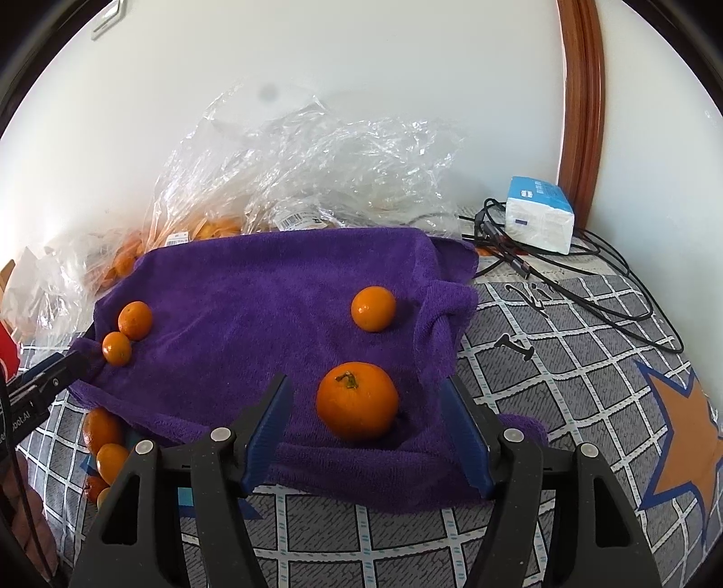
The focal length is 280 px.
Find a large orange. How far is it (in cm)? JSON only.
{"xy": [357, 399], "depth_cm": 12.5}
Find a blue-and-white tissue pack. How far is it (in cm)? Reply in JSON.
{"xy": [538, 217], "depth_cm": 26.6}
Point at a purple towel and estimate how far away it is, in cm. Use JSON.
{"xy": [244, 309], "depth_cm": 22.6}
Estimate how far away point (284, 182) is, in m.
0.312
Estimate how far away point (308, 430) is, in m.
0.144
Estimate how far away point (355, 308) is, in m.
0.192
